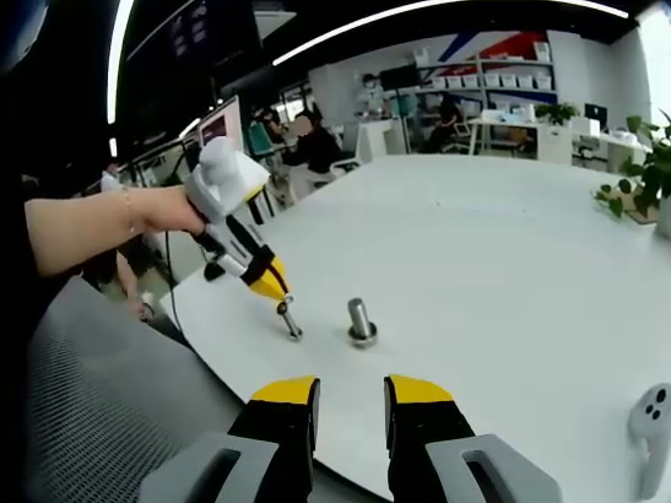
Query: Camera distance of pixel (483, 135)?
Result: 393.7 centimetres
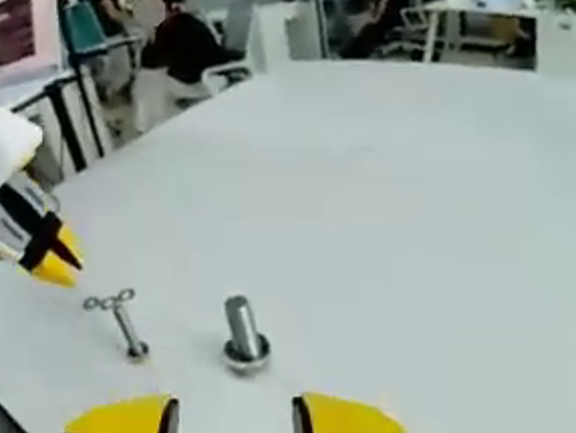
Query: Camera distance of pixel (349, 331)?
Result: 34.5 centimetres
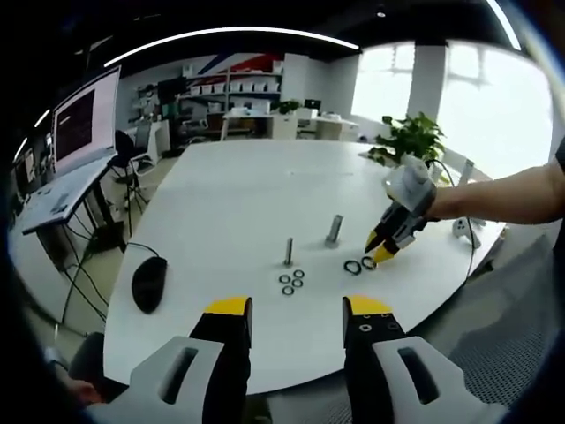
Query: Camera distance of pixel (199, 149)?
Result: 91.0 centimetres
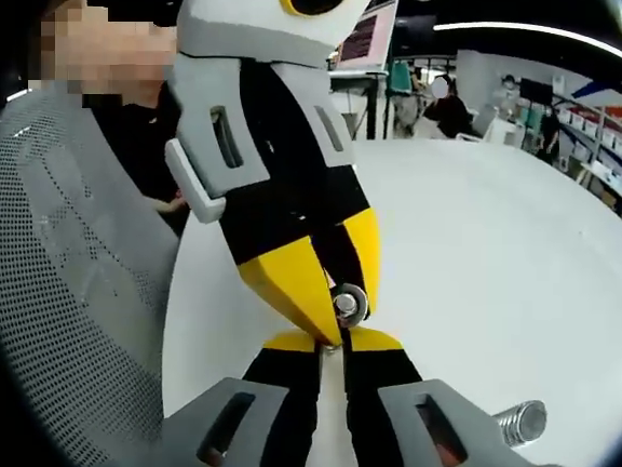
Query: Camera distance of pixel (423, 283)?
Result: 17.0 centimetres
